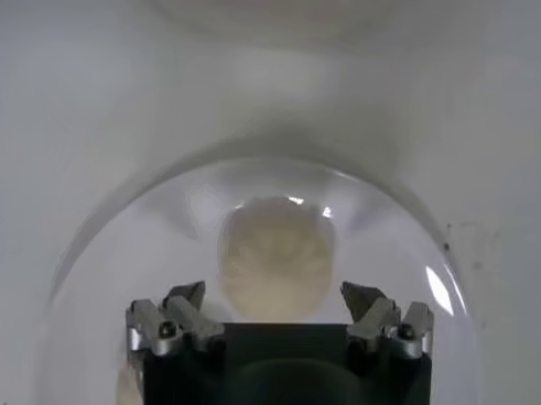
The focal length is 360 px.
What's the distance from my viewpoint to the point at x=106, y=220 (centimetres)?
26
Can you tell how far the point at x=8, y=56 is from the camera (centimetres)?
26
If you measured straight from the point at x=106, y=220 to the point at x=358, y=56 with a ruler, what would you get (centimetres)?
23
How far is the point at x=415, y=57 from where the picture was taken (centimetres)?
30
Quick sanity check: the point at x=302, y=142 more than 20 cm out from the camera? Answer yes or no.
Yes
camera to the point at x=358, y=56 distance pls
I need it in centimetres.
29
